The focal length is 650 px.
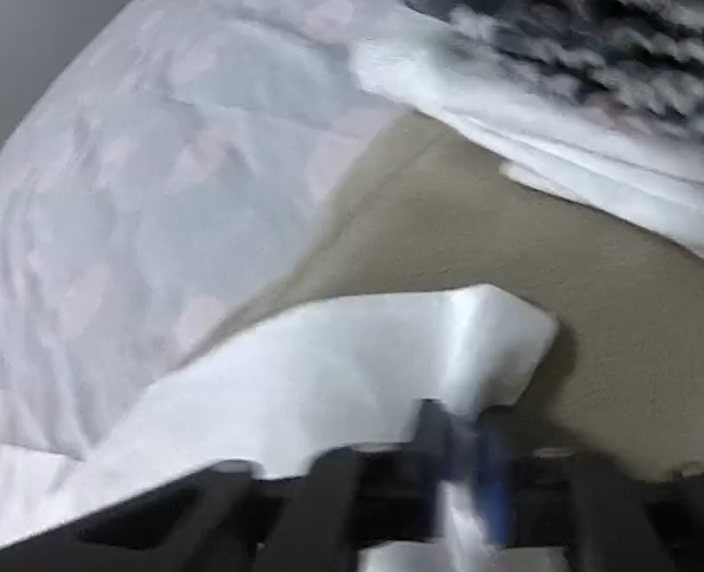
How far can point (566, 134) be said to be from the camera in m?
0.150

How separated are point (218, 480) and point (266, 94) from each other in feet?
1.433

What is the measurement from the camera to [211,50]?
24.32 inches

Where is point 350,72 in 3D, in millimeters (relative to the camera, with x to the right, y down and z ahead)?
(-4, -147, 428)

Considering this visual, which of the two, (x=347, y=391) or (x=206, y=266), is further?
(x=206, y=266)

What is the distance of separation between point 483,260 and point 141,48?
2.553 ft

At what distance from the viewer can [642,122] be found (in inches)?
4.60

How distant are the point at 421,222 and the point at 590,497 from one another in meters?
0.139

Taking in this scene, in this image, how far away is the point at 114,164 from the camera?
605 mm

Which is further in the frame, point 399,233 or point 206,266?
point 206,266

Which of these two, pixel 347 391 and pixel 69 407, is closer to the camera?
pixel 347 391

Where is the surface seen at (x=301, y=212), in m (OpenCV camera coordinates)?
(-0.030, -0.043, 0.373)

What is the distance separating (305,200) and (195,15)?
49.1cm

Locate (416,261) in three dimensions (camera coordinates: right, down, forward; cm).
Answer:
(2.0, -0.8, 19.9)

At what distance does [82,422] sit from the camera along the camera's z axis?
1.316ft

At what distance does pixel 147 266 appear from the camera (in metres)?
0.452

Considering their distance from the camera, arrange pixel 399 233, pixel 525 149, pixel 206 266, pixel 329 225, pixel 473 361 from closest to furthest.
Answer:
pixel 473 361 < pixel 525 149 < pixel 399 233 < pixel 329 225 < pixel 206 266

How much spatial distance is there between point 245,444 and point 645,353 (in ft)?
0.371

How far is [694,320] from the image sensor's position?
0.451 ft

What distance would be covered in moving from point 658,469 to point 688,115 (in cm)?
7.6

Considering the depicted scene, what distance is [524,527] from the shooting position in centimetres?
8.7

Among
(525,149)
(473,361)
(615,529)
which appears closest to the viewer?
(615,529)

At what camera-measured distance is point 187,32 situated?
71.0 centimetres
